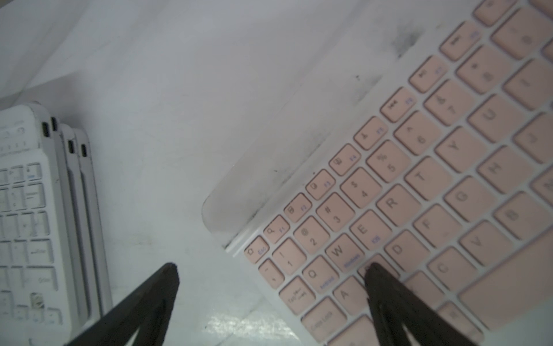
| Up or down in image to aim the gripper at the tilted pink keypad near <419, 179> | Up |
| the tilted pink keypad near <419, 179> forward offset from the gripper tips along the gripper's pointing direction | 0.016 m |
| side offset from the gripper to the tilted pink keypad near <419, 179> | Right 0.069 m |
